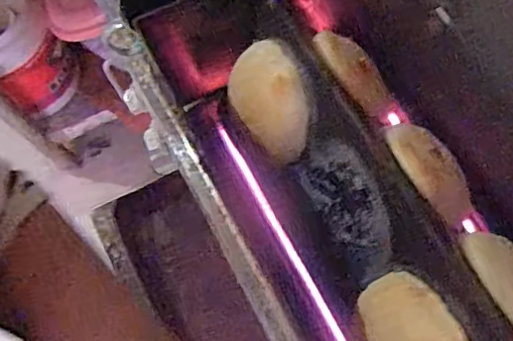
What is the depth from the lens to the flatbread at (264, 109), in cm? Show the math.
Edges: (243, 52), (303, 151)
Physical size parallel to the image plane ≈ 12.8 cm
Size in the image = √((303 - 243)² + (151 - 52)²) = 116 px
Focal length ≈ 560 px
Depth = focal length × physical size / size in the image = 560 × 12.8 / 116 = 61.8 cm
